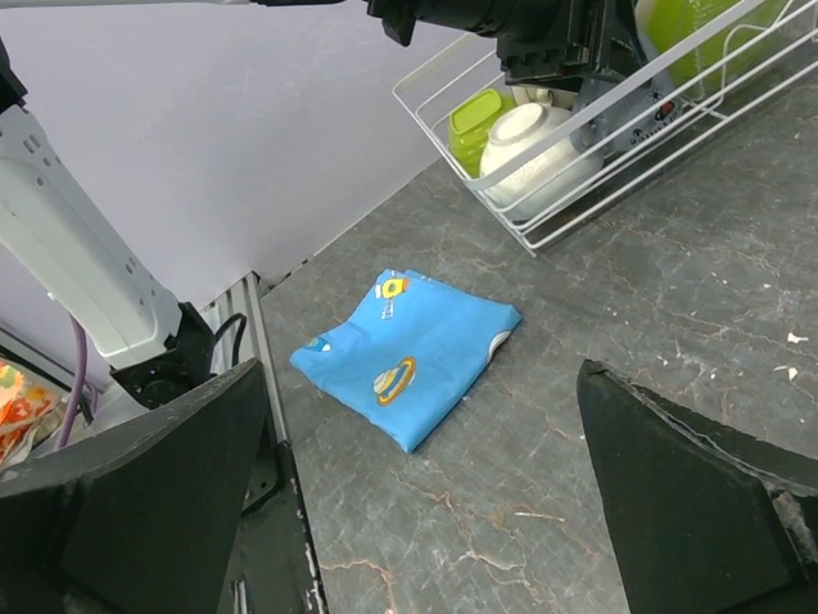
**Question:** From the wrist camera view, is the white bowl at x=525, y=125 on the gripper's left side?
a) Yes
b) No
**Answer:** b

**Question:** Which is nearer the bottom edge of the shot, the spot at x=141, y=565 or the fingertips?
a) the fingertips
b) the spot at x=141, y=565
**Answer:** b

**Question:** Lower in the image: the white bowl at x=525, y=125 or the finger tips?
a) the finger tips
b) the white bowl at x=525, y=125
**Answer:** a

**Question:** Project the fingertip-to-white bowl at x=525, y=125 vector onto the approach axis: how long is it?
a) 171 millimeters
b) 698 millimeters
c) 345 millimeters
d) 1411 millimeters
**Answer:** c

